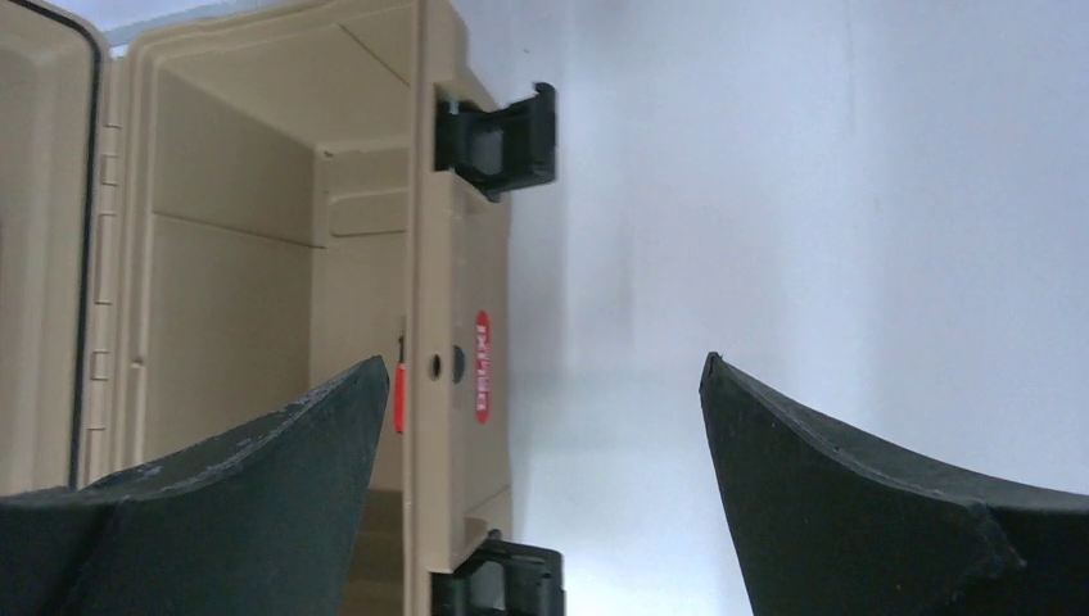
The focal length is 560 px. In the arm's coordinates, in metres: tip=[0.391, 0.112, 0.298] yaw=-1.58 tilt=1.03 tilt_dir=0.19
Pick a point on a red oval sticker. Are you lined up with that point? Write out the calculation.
Red oval sticker: at (482, 315)
Going straight down, the gripper lands at: (663, 367)
Error right in the image: about -0.118 m
Error up in the image: about 0.038 m
Image right, in the arm's axes = (cos(yaw), sin(yaw)) = (cos(-1.58), sin(-1.58)) = (-0.009, -1.000)
Image up, in the arm's axes = (-sin(yaw), cos(yaw)) = (1.000, -0.009)
Move = error right * image right + error up * image up = -0.118 * (-0.009, -1.000) + 0.038 * (1.000, -0.009) = (0.039, 0.118) m
New position = tip + move = (0.391, 0.112) + (0.039, 0.118) = (0.430, 0.230) m
Length of the move = sqrt(0.039^2 + 0.118^2) = 0.124 m
Lined up (within 0.02 m)? 0.124 >= 0.02, so no
